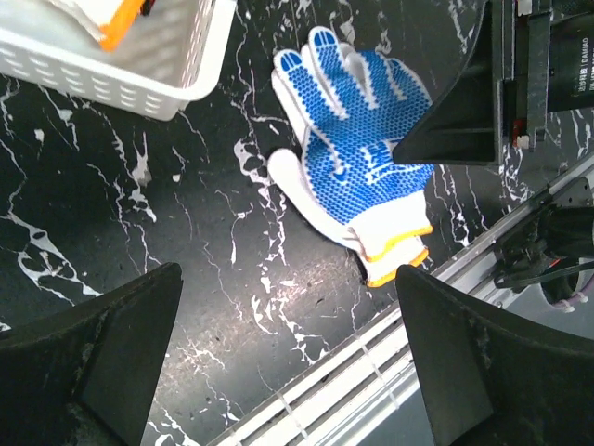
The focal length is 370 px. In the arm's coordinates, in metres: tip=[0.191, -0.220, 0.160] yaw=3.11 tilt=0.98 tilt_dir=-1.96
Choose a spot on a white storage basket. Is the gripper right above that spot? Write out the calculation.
White storage basket: pixel (163, 67)
Spot straight below the gripper: (203, 254)
Gap right in the picture ≈ -0.032 m
Gap up in the picture ≈ 0.138 m
Picture right, in the arm's axes = (cos(yaw), sin(yaw)) = (cos(3.11), sin(3.11)) = (-1.000, 0.032)
Picture up, in the arm's axes = (-sin(yaw), cos(yaw)) = (-0.032, -1.000)
Move = gap right × picture right + gap up × picture up = -0.032 × (-1.000, 0.032) + 0.138 × (-0.032, -1.000) = (0.028, -0.139) m
Target = tip + move = (0.191, -0.220) + (0.028, -0.139) = (0.219, -0.359) m
Length of the move = √(0.028² + (-0.139)²) = 0.142 m
Lined up (within 0.02 m)? 0.142 ≥ 0.02, so no
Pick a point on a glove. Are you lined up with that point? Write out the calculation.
Glove: pixel (351, 102)
Spot straight below the gripper: (203, 254)
Gap right in the picture ≈ 0.116 m
Gap up in the picture ≈ 0.127 m
Picture right, in the arm's axes = (cos(yaw), sin(yaw)) = (cos(3.11), sin(3.11)) = (-1.000, 0.032)
Picture up, in the arm's axes = (-sin(yaw), cos(yaw)) = (-0.032, -1.000)
Move = gap right × picture right + gap up × picture up = 0.116 × (-1.000, 0.032) + 0.127 × (-0.032, -1.000) = (-0.120, -0.123) m
Target = tip + move = (0.191, -0.220) + (-0.120, -0.123) = (0.071, -0.343) m
Length of the move = √((-0.120)² + (-0.123)²) = 0.172 m
Lined up (within 0.02 m)? 0.172 ≥ 0.02, so no
